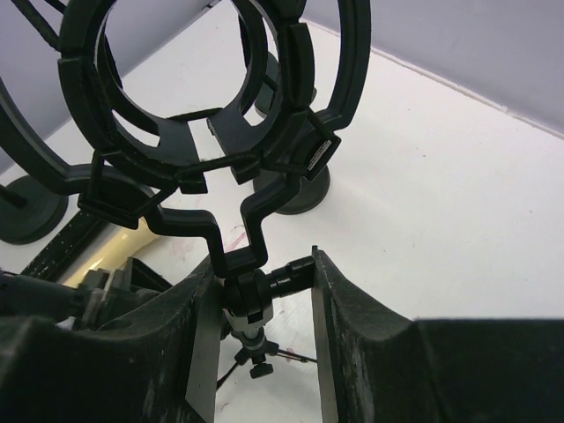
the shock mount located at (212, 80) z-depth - 60.8 centimeters
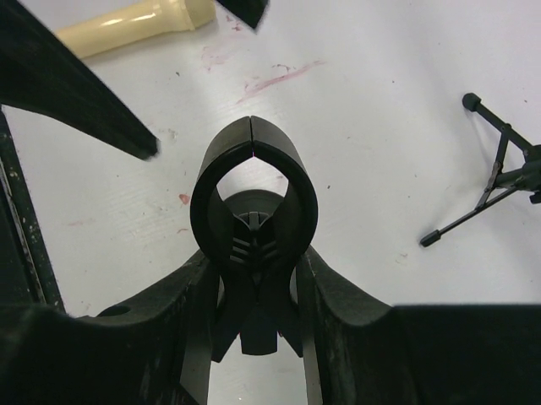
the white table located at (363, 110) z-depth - 37.8 centimeters
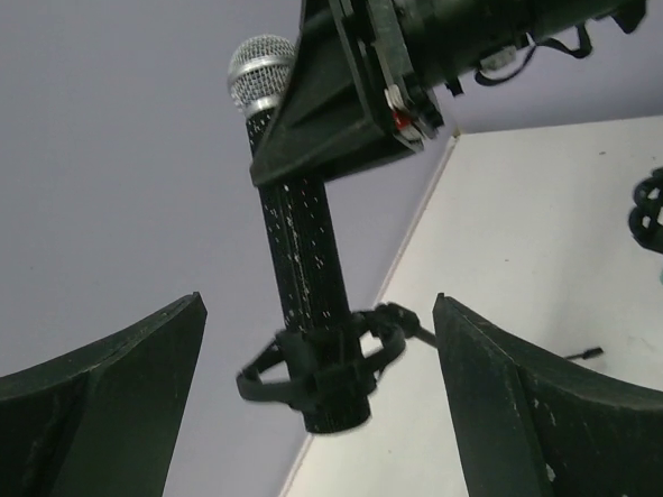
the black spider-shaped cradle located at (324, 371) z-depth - 23.3 centimeters
